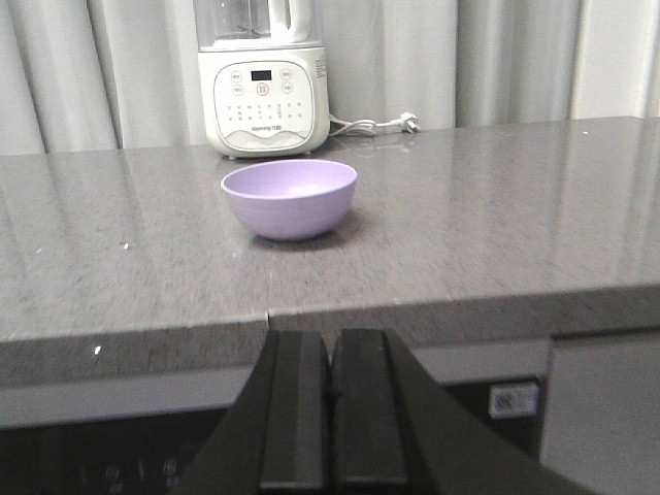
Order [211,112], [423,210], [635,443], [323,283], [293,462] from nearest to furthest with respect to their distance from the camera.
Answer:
[293,462], [323,283], [635,443], [423,210], [211,112]

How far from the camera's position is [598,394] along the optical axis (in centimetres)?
43.7

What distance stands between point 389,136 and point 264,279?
1.933 ft

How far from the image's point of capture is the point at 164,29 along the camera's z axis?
36.13 inches

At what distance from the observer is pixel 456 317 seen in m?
0.39

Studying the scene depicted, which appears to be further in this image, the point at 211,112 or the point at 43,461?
the point at 211,112

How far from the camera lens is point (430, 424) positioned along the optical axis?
7.9 cm

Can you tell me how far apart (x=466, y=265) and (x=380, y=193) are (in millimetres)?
219

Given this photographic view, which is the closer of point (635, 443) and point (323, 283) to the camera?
point (323, 283)

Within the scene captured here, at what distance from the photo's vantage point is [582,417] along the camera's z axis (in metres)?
0.44

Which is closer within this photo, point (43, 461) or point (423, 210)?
point (43, 461)

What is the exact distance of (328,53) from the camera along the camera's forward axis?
93.2 centimetres

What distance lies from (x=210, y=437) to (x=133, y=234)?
50.2cm

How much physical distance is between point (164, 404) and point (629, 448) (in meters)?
0.41

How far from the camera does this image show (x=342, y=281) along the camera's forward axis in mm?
416

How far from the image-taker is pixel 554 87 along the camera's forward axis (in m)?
0.99

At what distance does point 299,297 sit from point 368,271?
68mm

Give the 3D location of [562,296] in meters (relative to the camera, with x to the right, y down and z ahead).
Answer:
(0.176, 0.048, 0.387)

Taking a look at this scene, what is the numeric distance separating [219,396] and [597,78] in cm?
92.7

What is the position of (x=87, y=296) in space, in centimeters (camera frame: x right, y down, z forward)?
(-19.6, 5.2, 41.7)

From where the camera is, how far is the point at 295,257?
0.46m

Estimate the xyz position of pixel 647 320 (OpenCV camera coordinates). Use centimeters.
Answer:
(24.7, 6.8, 40.0)

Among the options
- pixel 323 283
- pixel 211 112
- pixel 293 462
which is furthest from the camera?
pixel 211 112
